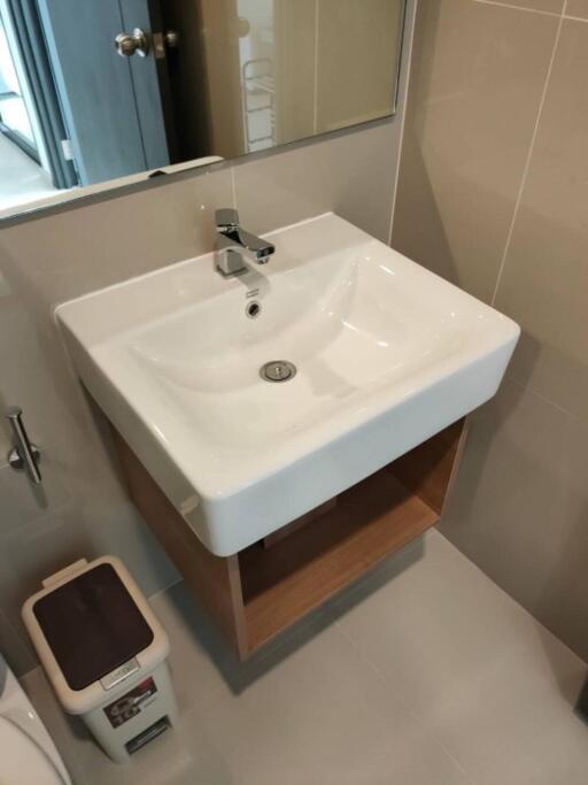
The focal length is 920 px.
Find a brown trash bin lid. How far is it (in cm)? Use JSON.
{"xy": [92, 625], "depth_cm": 149.6}
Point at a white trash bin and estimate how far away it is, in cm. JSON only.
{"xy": [103, 653], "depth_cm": 146.3}
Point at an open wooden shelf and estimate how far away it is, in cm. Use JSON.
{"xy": [304, 545], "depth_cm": 155.0}
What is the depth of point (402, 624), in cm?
180.2
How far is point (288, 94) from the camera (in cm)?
142.2
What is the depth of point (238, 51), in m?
1.352
